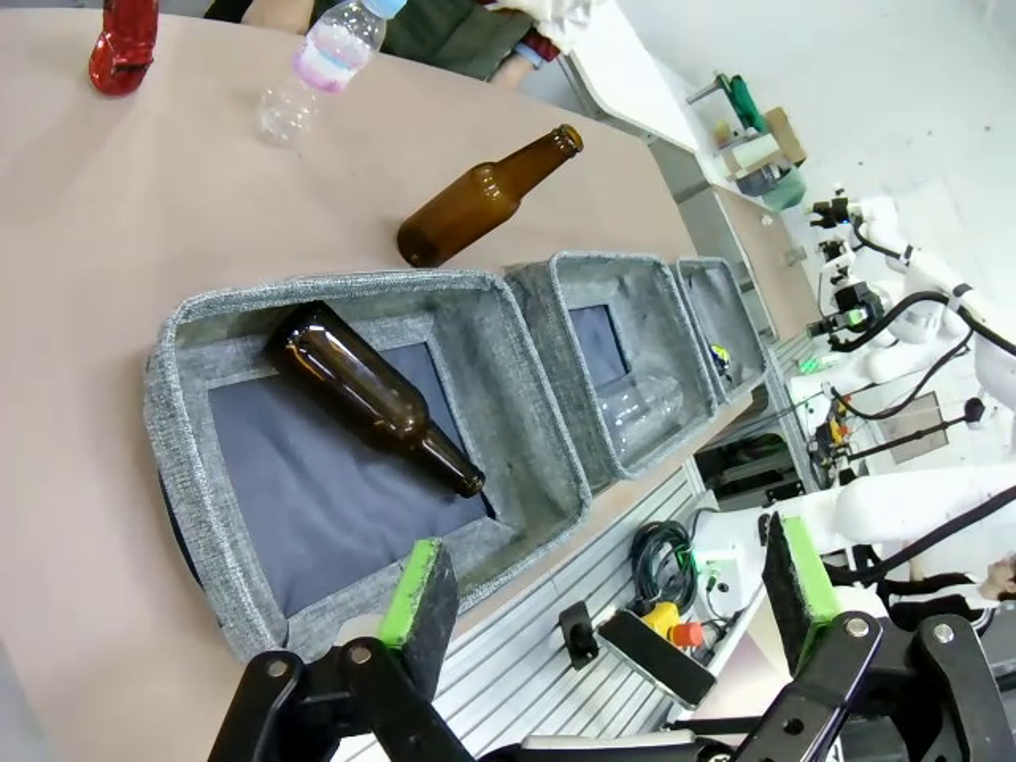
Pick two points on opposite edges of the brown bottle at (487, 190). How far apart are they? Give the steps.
True span ~ 5.1 cm
Opposite edges: (472, 168), (507, 219)
Apparent span = sqrt((507 - 472)**2 + (219 - 168)**2) = 62 px
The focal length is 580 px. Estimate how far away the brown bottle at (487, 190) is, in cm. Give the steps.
Distance = focal length * true span / apparent span = 580 * 5.1 / 62 = 47.7 cm
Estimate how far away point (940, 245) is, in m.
2.44
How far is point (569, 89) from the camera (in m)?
1.07
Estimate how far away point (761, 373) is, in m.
0.93
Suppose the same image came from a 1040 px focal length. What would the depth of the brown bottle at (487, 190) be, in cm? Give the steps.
Distance = focal length * true span / apparent span = 1040 * 5.1 / 62 = 85.5 cm
